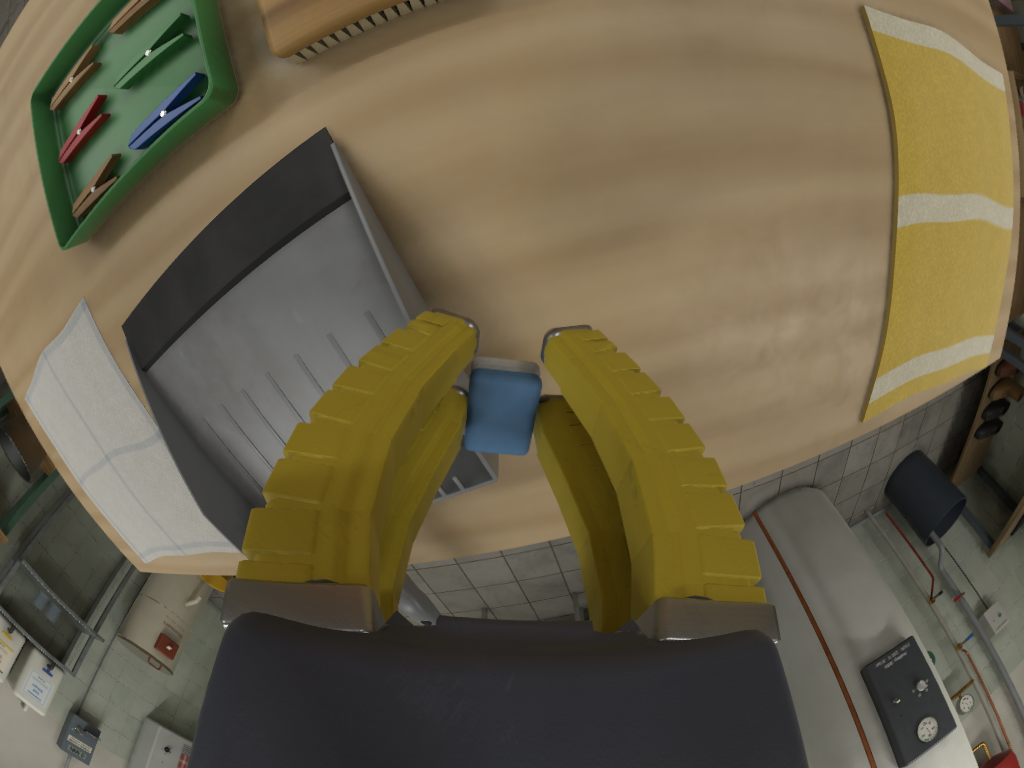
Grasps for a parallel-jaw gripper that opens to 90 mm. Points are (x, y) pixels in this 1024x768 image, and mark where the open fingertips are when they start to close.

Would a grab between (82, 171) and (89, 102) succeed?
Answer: Yes

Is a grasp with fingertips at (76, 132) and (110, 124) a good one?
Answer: No

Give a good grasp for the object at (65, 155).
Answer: [[83, 105], [98, 160]]

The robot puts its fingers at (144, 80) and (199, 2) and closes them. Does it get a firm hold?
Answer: No

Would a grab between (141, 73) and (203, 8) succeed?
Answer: No

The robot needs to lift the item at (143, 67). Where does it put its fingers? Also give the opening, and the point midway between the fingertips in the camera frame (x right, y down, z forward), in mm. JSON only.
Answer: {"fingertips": [[150, 35], [155, 79]], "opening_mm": 40, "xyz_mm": [-234, -213, 122]}

